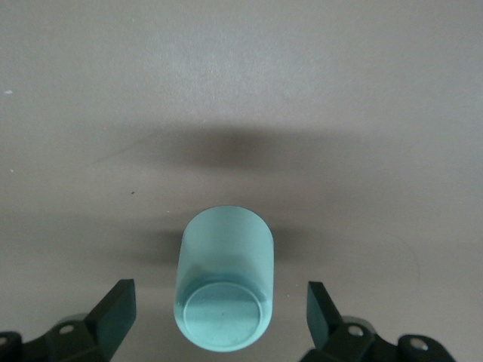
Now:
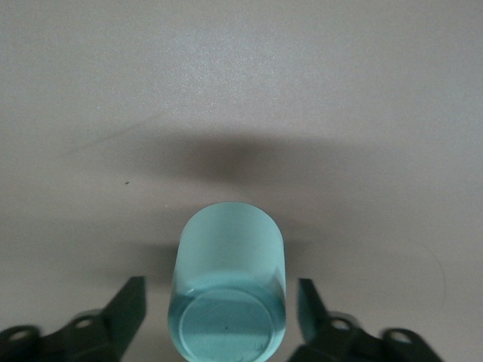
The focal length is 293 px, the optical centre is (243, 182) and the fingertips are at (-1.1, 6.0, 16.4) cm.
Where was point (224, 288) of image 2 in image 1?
[220, 283]
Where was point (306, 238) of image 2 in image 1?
[295, 227]
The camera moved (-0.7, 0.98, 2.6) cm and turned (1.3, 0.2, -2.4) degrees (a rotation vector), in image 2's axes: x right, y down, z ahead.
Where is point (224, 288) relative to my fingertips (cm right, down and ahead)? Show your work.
Same point in image 1: (220, 283)
Lens distortion: small, but there's too little parallax to triangulate reliably
Depth ~ 12.9 cm
Right of the camera = (x - centre x) * depth / focal length = (224 - 243) * 12.9 / 293 = -0.8 cm
Down from the camera = (y - centre y) * depth / focal length = (288 - 182) * 12.9 / 293 = 4.7 cm
From the fingertips = (right, down, depth) - fingertips = (-0.8, 4.7, 12.9) - (-1.1, 6.0, 16.4) = (0.3, -1.3, -3.5) cm
Would closing now pinch that exact spot? maybe
